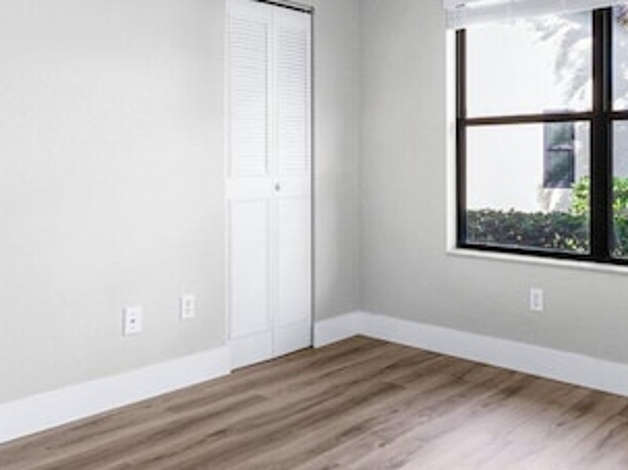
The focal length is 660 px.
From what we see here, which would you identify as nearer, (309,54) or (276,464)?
(276,464)

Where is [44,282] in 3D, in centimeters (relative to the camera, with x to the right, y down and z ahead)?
(-114, 19, 313)

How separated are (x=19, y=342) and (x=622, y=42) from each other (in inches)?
123

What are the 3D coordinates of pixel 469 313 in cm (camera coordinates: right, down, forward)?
(92, 46, 387)

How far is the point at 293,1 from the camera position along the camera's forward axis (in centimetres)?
392

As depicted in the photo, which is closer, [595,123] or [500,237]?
[595,123]

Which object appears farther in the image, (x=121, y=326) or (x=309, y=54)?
(x=309, y=54)

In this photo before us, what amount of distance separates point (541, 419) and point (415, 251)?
142cm

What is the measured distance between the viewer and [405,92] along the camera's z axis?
4060mm

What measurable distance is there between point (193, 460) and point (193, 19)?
6.95 ft

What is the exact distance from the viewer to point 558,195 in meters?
3.54

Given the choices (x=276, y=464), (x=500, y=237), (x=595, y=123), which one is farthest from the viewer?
(x=500, y=237)

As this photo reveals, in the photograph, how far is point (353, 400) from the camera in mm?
3347

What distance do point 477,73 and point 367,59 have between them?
79 cm

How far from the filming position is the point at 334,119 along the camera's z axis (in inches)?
167

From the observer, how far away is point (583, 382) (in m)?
3.33

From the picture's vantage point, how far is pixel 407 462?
267 centimetres

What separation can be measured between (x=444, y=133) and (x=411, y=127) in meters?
0.26

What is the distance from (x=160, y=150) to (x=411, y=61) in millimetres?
1603

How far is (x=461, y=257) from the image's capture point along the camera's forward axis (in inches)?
153

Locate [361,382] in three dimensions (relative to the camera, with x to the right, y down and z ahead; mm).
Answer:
(270, 763, 3597)

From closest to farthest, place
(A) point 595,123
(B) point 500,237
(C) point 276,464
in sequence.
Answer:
(C) point 276,464 → (A) point 595,123 → (B) point 500,237

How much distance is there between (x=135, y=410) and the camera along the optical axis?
3.38 m
